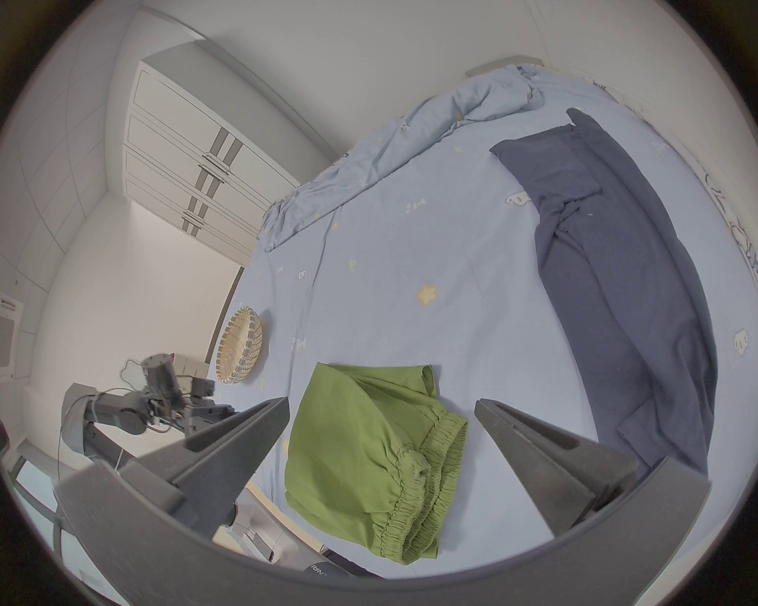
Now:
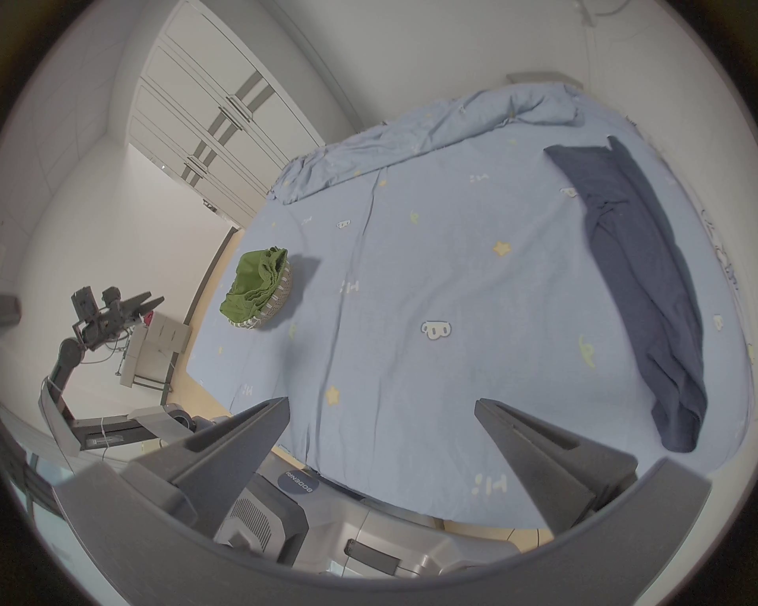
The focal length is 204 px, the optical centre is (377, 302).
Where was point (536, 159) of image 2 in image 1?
[481, 165]
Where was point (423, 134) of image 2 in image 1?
[367, 165]
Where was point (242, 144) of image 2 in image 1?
[228, 195]
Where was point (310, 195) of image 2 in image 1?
[283, 242]
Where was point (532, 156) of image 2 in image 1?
[477, 162]
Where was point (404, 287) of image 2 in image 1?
[336, 345]
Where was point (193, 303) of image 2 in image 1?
[211, 342]
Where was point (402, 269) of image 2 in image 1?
[336, 325]
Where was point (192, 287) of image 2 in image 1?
[208, 328]
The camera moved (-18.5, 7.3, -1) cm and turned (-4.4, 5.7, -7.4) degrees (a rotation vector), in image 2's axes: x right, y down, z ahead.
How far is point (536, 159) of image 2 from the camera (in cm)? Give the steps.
In image 1: (481, 165)
Lens distortion: too large to triangulate
Depth ≈ 38.5 cm
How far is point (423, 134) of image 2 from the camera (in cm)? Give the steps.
In image 1: (367, 165)
Lens distortion: too large to triangulate
Depth ≈ 57.8 cm
